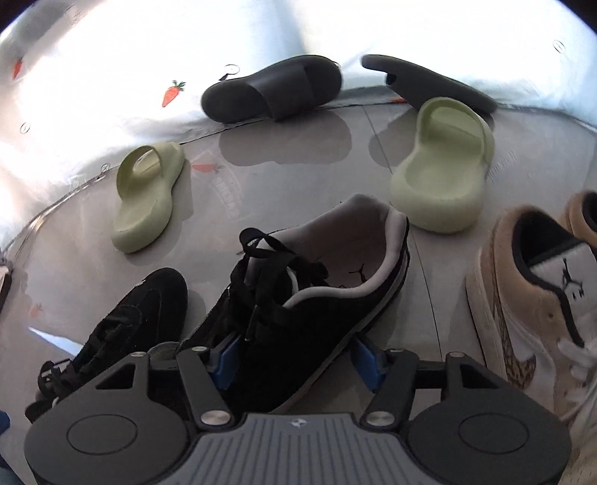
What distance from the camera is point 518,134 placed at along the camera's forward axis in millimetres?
330

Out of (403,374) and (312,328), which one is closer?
(403,374)

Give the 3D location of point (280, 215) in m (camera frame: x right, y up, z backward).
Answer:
(-0.020, 0.060, -0.299)

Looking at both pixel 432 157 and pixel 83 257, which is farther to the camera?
pixel 83 257

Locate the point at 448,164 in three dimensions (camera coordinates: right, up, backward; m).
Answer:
(0.160, 0.113, -0.253)

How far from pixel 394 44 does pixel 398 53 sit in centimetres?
2.1

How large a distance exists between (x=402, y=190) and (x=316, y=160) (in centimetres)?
15.0

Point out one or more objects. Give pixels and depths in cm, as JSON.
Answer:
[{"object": "black sneaker", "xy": [317, 299], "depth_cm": 11.8}]

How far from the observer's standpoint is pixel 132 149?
1.740ft

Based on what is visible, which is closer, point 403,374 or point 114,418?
point 114,418

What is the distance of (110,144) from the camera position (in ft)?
1.688

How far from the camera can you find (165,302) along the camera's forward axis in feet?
0.725

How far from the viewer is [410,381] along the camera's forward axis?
72 millimetres

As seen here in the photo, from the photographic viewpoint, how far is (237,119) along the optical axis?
0.483 metres

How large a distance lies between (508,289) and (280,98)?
16.81 inches

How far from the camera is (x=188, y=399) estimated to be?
0.064 metres

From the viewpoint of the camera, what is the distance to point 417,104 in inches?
15.08

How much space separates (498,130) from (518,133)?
45 millimetres
